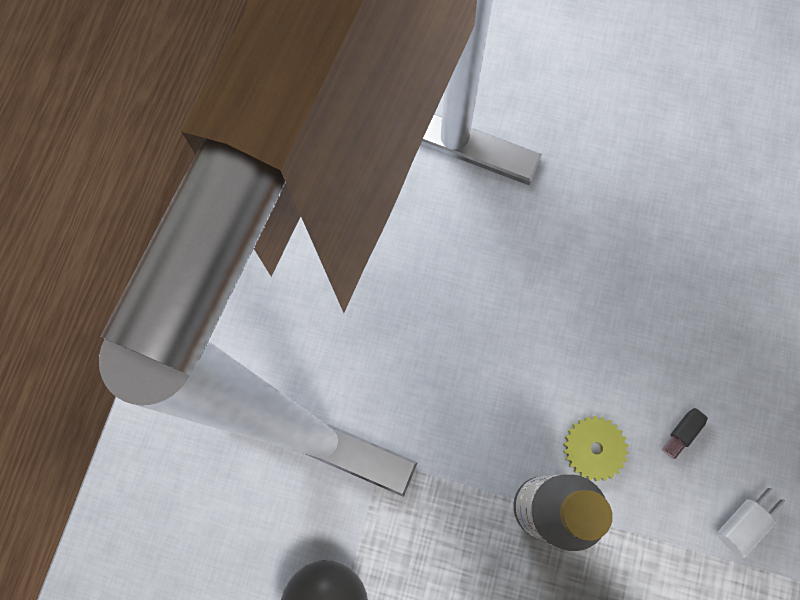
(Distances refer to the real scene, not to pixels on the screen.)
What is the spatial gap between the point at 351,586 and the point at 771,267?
0.45m

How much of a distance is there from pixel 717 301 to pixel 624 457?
6.48 inches

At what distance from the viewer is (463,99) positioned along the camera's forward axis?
58.6 cm

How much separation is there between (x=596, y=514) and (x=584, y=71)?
0.43 meters

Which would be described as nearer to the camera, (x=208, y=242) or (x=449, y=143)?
(x=208, y=242)

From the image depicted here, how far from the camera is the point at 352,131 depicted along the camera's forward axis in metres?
0.26

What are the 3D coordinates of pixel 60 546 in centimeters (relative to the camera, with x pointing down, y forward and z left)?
(20.3, 60.7, 28.0)

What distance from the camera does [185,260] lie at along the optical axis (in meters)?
0.20

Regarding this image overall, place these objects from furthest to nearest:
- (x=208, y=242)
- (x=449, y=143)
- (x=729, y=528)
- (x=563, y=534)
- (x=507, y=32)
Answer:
(x=507, y=32), (x=449, y=143), (x=729, y=528), (x=563, y=534), (x=208, y=242)

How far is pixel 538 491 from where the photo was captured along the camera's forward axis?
0.51 m

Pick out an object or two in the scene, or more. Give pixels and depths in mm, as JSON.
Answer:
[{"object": "plug", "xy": [748, 525], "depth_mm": 584}, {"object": "gear", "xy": [606, 442], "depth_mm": 614}]

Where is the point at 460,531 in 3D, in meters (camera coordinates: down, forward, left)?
(0.190, 0.605, -0.050)

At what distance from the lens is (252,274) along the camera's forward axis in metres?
0.66

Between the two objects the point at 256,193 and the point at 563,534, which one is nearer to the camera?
the point at 256,193

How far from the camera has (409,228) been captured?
2.199ft

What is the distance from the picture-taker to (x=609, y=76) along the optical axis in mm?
705

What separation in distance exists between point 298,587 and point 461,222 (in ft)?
1.10

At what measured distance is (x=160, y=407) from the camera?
0.687 feet
